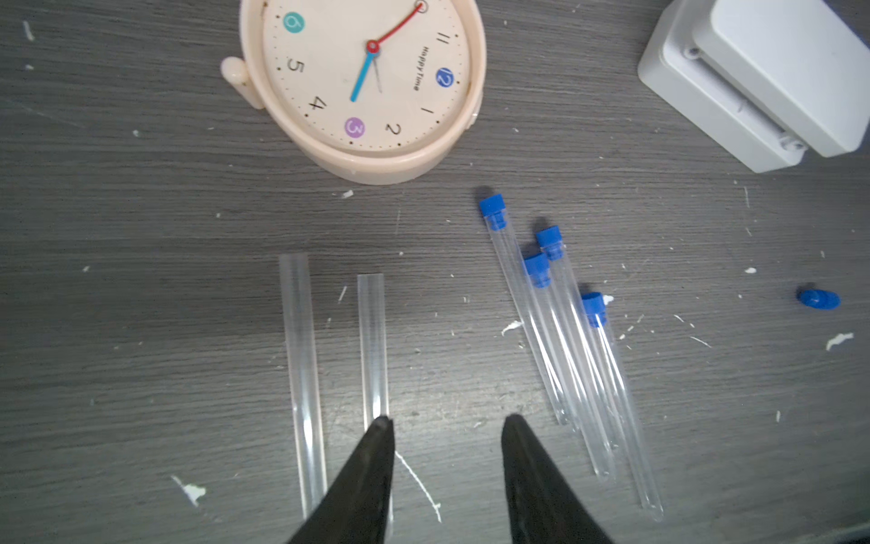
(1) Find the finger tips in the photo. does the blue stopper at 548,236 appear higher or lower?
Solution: higher
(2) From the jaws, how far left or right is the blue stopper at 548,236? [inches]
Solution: 2.8 inches right
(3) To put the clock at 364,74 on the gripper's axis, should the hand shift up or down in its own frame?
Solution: up
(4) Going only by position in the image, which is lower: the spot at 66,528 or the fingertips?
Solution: the spot at 66,528
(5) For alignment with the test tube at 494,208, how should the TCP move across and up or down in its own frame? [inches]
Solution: 1.4 inches right, 1.2 inches up
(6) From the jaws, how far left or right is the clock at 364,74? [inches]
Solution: 1.5 inches left
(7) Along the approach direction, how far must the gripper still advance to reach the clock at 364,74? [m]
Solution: 0.111 meters
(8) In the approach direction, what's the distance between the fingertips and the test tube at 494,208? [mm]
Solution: 125 millimeters
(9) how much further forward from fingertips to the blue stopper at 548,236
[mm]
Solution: 124 millimeters
